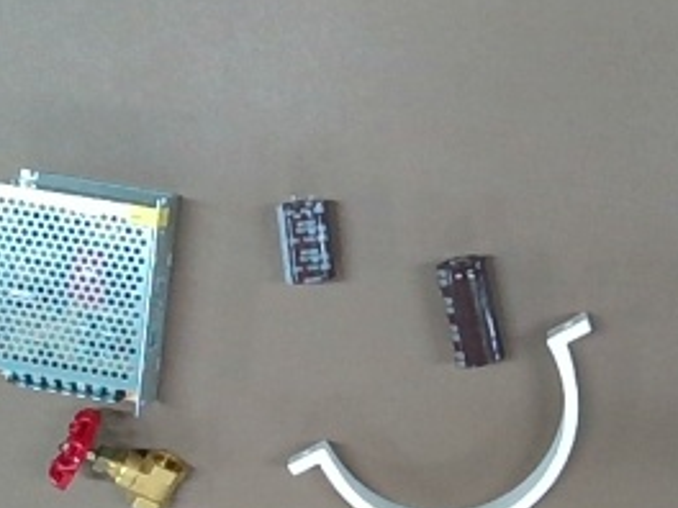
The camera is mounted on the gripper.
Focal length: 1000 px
Q1. How far off is the spot at pixel (175, 147) from whoever took this picture, in centimeters?
A1. 60.5cm.

Q2. From where this photo was taken, how far away is the spot at pixel (47, 152), in centimeters?
A2. 61.6cm.

Q3. Let me know the depth of the spot at pixel (540, 473). [centimeters]
A3. 57.3cm.

Q4. How far is the spot at pixel (561, 191) from me, looking through this camera, in centimeters?
A4. 57.6cm.

Q5. Tell me how far into the scene the spot at pixel (622, 334) sits, measured from the camera. [centimeters]
A5. 58.0cm.

